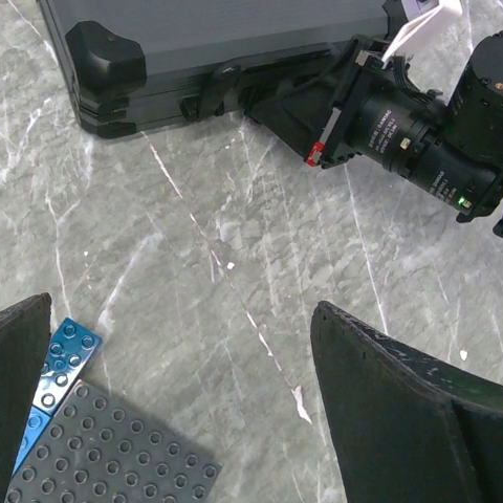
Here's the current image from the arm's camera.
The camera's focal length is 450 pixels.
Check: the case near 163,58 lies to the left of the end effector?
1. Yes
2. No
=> 1
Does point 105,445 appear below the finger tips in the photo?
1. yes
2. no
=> 1
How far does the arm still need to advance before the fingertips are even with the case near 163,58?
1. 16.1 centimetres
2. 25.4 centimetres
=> 2
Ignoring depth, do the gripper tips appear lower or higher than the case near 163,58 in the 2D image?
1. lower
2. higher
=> 1
